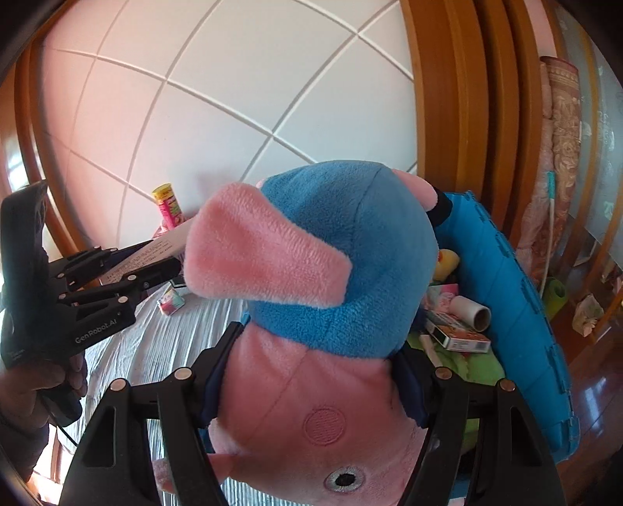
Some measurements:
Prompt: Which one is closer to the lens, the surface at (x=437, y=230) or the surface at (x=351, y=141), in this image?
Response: surface at (x=437, y=230)

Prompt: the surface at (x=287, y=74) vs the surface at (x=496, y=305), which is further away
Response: surface at (x=287, y=74)

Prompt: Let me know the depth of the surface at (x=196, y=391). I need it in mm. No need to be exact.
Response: 67

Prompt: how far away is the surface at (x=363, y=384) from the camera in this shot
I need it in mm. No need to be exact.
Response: 78

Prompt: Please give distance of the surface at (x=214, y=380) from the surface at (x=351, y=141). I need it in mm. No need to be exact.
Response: 736

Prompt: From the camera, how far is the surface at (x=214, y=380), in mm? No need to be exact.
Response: 76

